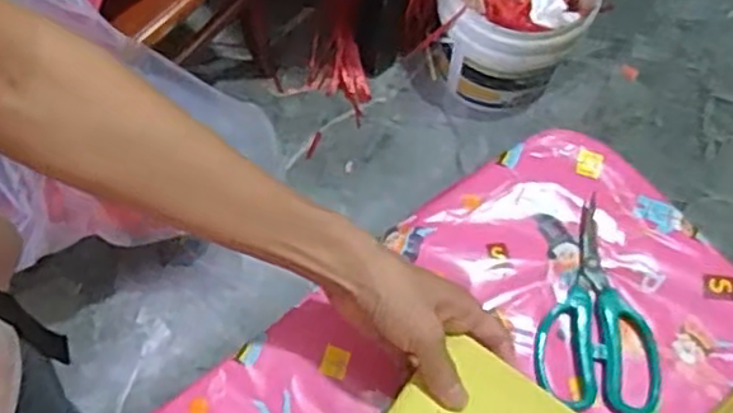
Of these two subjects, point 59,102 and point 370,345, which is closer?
point 59,102

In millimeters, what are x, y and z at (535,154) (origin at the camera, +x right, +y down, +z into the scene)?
(128, -41, 629)

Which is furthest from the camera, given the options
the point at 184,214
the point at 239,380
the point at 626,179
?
the point at 626,179

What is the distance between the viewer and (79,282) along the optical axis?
132.6 cm

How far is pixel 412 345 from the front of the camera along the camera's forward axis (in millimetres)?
491

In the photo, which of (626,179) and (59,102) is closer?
(59,102)

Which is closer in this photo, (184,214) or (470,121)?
(184,214)

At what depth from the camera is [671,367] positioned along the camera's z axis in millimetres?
582

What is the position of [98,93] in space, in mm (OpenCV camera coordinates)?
(-131, -55, 382)

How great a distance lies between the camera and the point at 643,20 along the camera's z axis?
1525mm

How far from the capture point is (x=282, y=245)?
0.466 meters

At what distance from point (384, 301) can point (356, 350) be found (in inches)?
3.65

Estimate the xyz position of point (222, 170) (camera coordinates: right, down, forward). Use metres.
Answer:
(-0.079, -0.019, 0.436)

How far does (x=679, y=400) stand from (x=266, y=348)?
281mm

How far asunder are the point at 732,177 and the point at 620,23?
0.338 metres

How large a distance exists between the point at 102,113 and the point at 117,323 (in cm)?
100.2

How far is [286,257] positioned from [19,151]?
16.3cm

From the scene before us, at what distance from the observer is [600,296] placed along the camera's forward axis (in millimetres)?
591

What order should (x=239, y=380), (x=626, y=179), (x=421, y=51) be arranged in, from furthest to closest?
(x=421, y=51)
(x=626, y=179)
(x=239, y=380)

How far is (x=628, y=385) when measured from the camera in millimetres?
573

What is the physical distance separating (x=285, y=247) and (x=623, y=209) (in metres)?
0.281

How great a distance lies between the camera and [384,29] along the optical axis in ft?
4.729

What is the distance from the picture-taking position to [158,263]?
1344 millimetres
